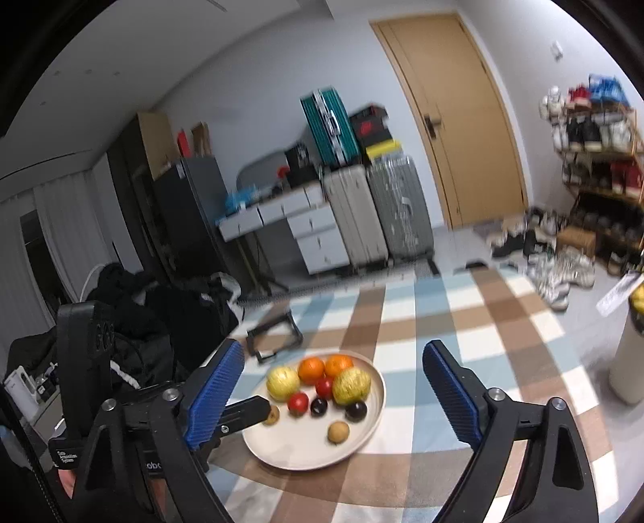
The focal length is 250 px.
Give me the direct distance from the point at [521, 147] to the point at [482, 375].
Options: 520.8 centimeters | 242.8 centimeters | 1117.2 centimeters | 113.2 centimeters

242.8 centimeters

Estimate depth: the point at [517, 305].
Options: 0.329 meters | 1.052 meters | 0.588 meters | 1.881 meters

0.329 meters

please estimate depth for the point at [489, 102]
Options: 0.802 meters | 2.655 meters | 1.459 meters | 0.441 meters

1.459 meters

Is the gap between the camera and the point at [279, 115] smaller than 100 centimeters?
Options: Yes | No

No

